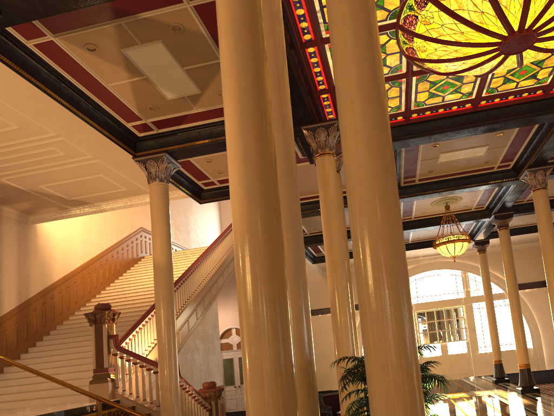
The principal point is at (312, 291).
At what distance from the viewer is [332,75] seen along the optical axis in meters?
7.31

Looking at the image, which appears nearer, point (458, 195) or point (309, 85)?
point (309, 85)

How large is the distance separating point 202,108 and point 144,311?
21.6 feet

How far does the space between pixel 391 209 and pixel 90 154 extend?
27.0ft

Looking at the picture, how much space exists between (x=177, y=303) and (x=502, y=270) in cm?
1784

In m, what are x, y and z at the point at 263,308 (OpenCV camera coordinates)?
(-0.33, 0.11, 3.09)

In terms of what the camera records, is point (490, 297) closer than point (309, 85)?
No

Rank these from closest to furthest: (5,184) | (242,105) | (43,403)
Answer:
(242,105) → (43,403) → (5,184)

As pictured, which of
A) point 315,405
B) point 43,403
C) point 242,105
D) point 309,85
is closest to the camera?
point 242,105

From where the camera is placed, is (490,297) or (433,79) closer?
(433,79)

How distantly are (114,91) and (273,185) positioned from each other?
5254 millimetres

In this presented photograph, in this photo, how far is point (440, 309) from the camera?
2401cm

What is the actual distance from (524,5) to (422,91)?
267cm

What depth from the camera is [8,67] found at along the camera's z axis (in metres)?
5.89

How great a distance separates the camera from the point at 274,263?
317cm

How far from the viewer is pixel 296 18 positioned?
236 inches

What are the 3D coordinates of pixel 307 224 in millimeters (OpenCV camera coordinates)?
(-245, -2225, 15551)

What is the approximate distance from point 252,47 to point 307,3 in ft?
9.61

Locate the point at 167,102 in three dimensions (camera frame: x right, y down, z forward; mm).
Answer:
(-2402, -3051, 7570)

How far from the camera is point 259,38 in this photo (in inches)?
135

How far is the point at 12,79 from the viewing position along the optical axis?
6775 mm

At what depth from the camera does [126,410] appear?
248 inches

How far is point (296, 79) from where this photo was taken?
681 cm
